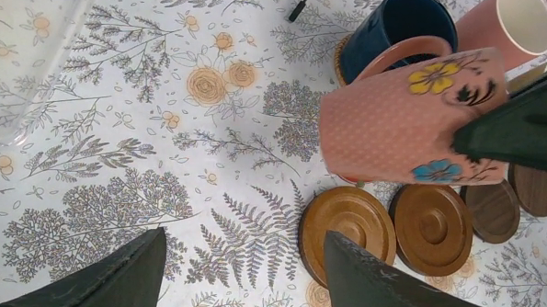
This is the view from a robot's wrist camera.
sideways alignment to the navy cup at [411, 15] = 16.8 cm right
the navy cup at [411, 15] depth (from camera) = 40.2 cm
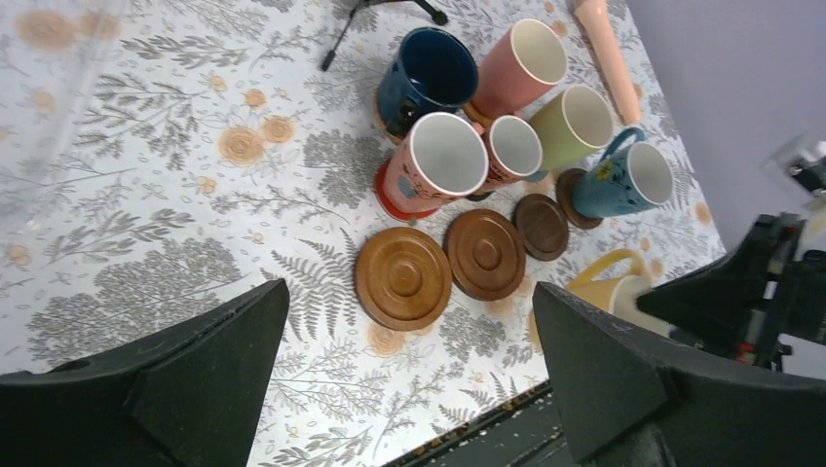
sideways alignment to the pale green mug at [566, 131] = 17.1 cm right
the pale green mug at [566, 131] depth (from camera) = 46.7 cm
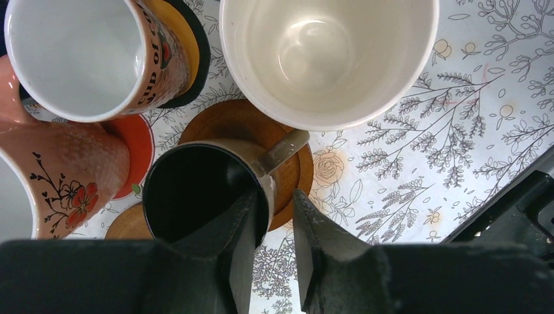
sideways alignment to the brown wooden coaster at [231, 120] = 3.3 cm left
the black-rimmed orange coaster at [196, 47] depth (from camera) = 20.8 cm
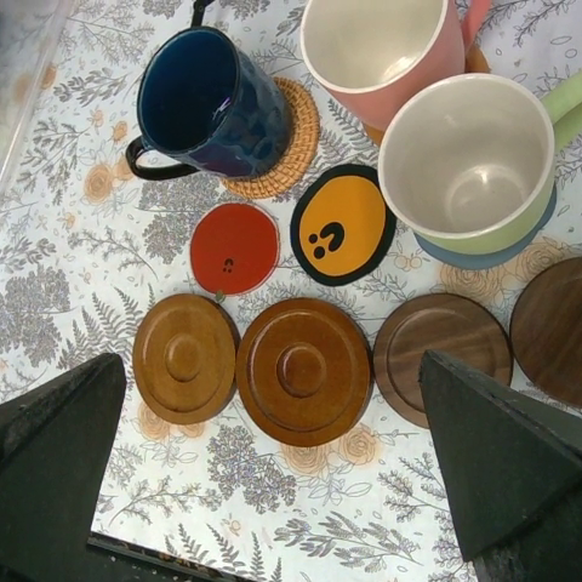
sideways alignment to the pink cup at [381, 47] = 7.2 cm right
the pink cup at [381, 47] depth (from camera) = 34.9 cm
